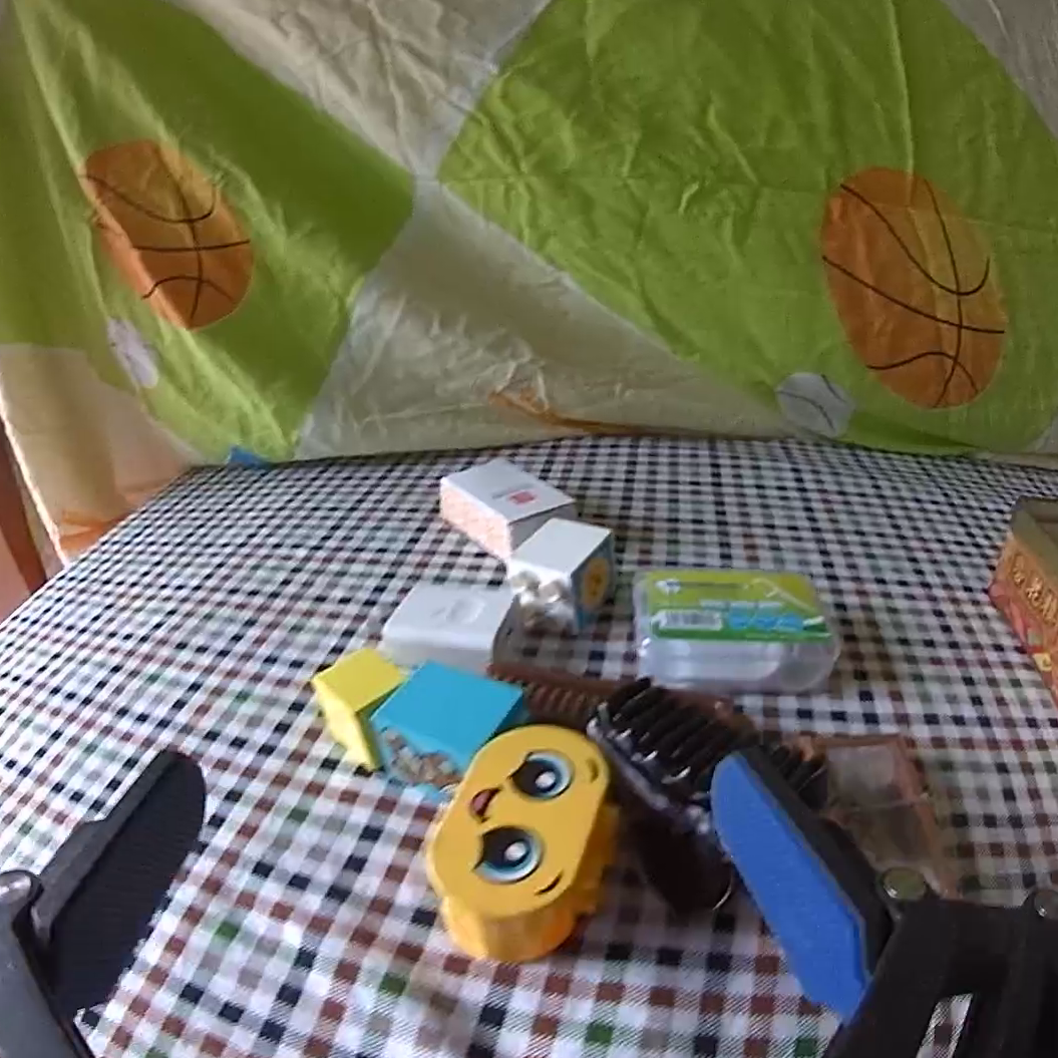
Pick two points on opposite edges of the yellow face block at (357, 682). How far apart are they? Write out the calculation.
Physical size ≈ 3.6 cm
Edge pixels: (339, 743), (368, 648)
Size in the image = √((368 - 339)² + (743 - 648)²) = 99 px
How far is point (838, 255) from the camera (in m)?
0.282
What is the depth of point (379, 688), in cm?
19.9
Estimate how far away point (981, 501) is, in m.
0.298
